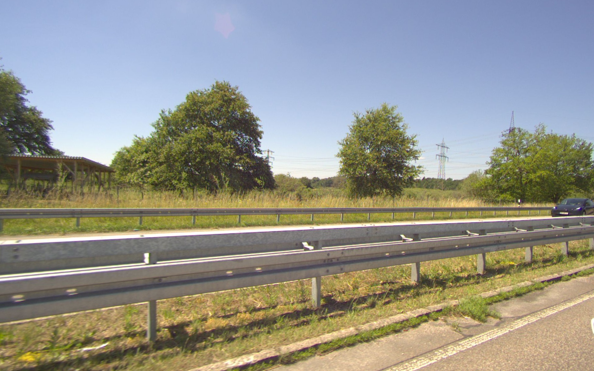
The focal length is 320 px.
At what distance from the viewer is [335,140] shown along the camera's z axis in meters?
34.5

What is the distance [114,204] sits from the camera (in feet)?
43.8

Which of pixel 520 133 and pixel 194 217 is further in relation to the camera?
pixel 520 133

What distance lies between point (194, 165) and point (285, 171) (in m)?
34.2

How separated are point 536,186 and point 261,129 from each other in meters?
48.3

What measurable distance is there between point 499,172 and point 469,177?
4.99m

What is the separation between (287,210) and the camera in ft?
51.4

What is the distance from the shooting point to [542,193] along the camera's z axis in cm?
5507

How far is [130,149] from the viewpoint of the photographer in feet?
114

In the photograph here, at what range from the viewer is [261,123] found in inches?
1487

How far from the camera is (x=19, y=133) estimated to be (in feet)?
138

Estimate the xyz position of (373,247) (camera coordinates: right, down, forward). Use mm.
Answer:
(1024, 793, 4287)

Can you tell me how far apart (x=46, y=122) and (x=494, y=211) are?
53562 millimetres

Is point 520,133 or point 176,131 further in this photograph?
point 520,133

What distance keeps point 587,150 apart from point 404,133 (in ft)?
135

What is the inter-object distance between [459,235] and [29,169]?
45.1 metres

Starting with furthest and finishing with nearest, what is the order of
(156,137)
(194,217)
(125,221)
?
(156,137), (194,217), (125,221)

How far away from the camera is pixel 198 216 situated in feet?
48.1

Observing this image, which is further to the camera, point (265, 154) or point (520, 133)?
point (520, 133)

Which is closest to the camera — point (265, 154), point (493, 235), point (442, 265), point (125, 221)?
point (493, 235)

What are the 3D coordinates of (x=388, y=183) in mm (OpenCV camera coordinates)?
(8787, -184, 31059)

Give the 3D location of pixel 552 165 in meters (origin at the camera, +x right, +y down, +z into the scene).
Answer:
(39.64, -3.01, 50.27)

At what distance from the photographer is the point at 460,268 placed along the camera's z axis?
628cm
